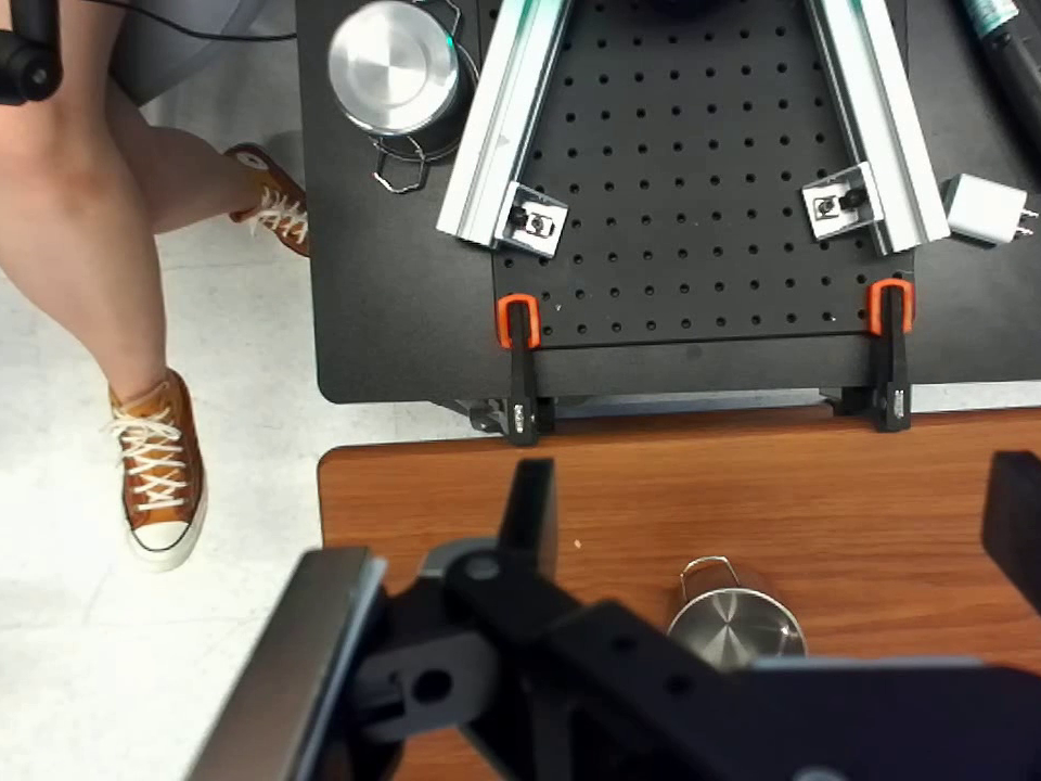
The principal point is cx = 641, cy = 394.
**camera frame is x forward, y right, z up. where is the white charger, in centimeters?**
[56.3, 24.9, 13.1]

